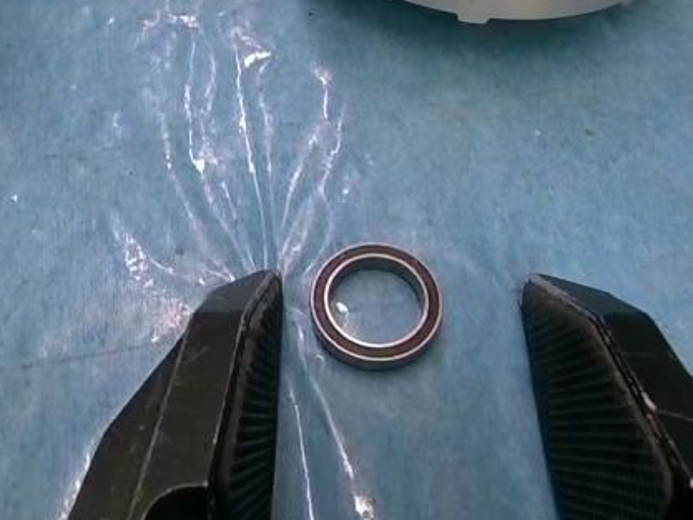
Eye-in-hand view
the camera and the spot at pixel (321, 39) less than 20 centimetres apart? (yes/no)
Yes
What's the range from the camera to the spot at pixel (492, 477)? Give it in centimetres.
9.4 centimetres
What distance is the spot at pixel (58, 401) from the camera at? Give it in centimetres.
9.6 centimetres
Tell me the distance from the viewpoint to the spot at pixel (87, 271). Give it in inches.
4.2 inches
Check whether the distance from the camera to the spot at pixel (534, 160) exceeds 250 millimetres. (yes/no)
No
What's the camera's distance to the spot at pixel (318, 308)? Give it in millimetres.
102 millimetres
